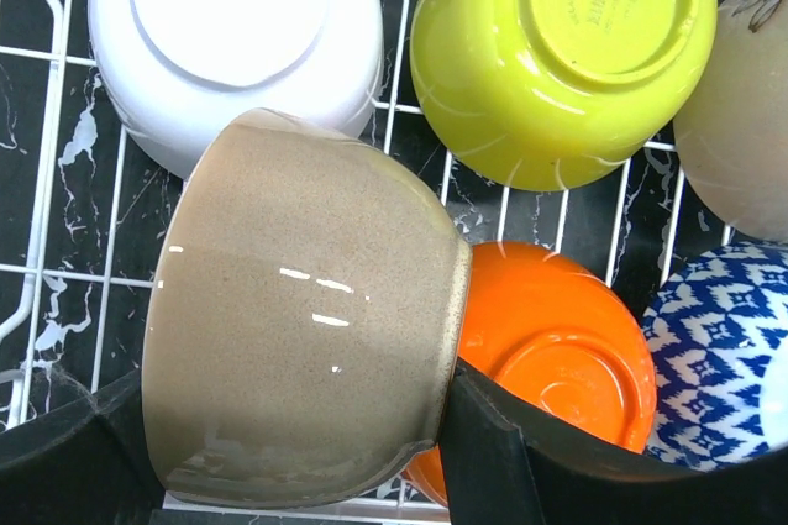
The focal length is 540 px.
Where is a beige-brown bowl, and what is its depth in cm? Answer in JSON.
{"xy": [306, 303], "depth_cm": 10.4}
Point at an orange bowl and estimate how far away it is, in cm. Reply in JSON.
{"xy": [551, 339], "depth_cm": 17.6}
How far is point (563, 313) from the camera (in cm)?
18.3
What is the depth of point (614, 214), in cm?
27.7
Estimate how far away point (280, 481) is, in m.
0.111
